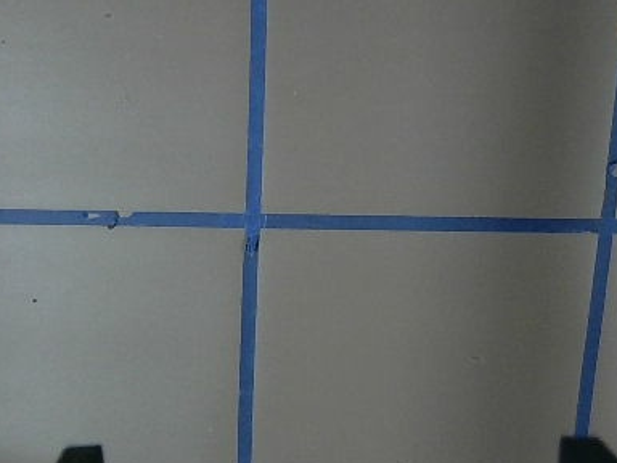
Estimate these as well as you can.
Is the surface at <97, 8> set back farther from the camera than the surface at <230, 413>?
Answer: No.
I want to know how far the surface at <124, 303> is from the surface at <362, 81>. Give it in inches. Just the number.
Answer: 8.5
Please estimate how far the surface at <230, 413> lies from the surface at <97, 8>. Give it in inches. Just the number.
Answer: 11.3
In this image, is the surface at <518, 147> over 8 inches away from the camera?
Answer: Yes.
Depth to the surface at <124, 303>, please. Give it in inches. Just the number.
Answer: 19.8
